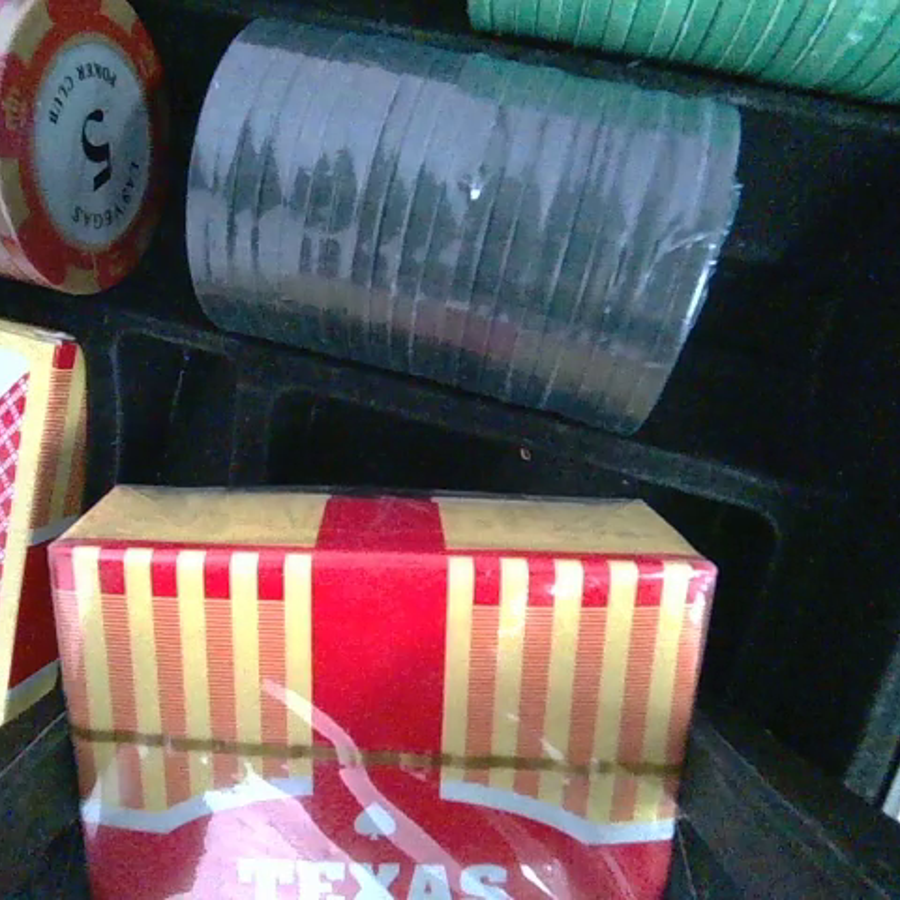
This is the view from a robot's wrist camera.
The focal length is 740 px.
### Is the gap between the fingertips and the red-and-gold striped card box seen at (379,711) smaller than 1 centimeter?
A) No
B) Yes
A)

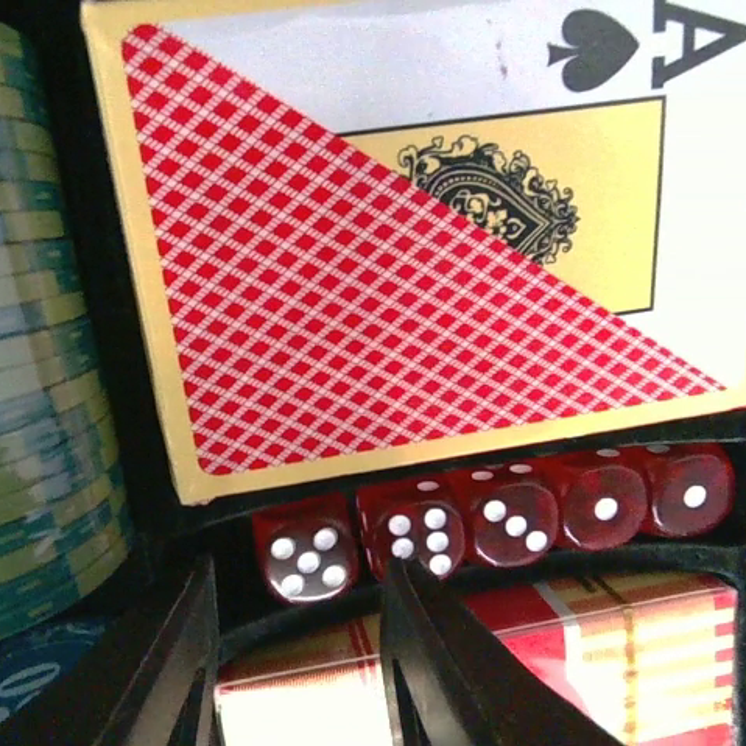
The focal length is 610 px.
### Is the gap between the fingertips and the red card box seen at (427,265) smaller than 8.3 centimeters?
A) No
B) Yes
B)

